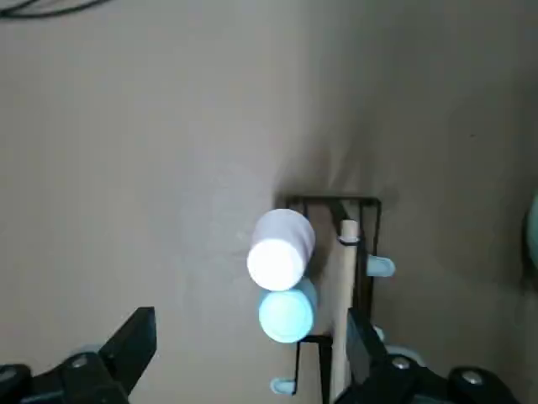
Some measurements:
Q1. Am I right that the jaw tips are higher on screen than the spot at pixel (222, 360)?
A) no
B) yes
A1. B

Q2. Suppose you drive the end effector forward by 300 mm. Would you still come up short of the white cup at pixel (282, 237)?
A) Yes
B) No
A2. B

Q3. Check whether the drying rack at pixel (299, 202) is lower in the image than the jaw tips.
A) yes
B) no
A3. B

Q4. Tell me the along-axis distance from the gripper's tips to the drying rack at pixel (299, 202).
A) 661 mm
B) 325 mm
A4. B

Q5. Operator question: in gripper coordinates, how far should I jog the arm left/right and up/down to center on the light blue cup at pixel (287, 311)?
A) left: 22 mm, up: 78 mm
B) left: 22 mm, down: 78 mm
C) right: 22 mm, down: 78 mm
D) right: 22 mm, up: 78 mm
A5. C

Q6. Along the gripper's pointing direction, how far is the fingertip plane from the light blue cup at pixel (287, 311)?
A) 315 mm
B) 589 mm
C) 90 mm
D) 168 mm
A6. D

